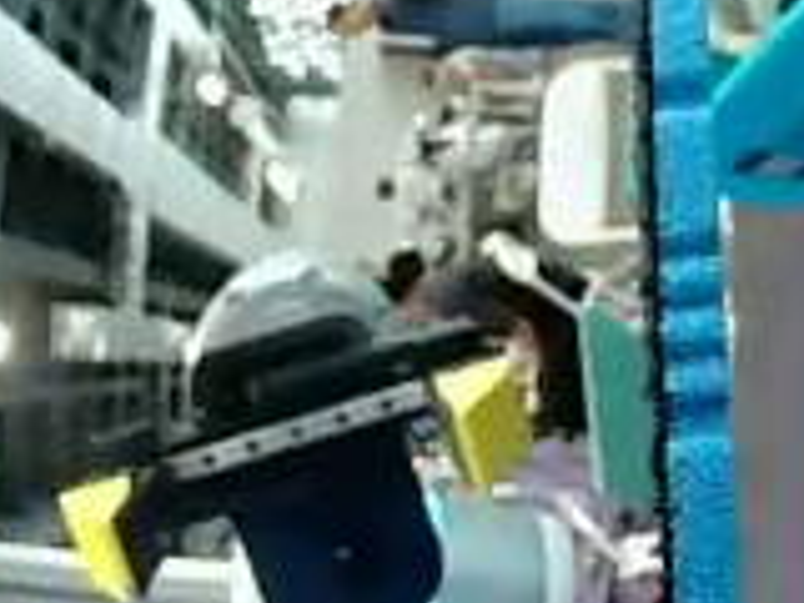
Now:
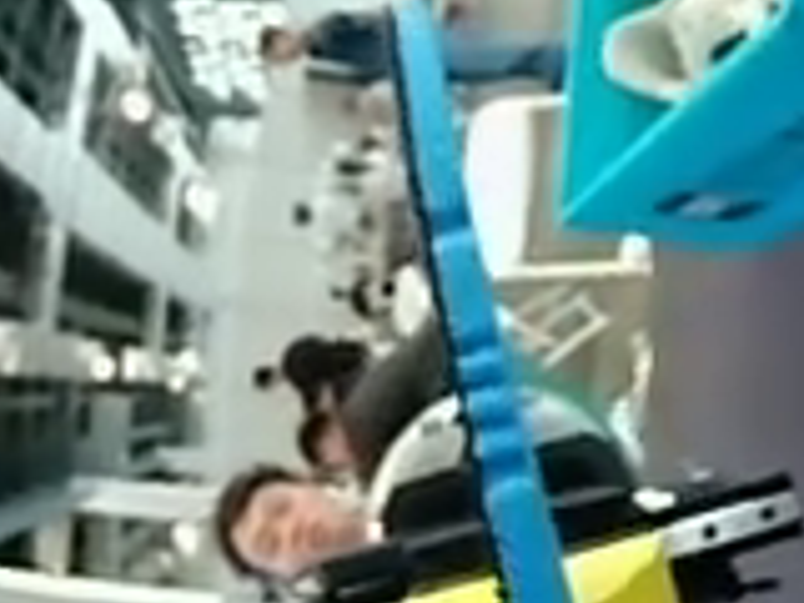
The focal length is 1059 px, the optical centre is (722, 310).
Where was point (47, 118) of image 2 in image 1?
[123, 106]
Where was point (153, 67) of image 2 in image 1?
[226, 50]
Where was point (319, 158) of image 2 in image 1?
[399, 131]
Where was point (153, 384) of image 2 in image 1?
hidden
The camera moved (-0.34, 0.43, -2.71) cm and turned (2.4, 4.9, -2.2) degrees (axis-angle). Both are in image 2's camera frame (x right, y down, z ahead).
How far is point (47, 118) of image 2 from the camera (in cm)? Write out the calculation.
Match in image 1: (123, 106)
Lens distortion: too large to triangulate
Depth by eye: about 650.5 cm
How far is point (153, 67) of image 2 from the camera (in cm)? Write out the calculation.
Match in image 1: (226, 50)
Lens distortion: too large to triangulate
Depth by eye: about 688.0 cm
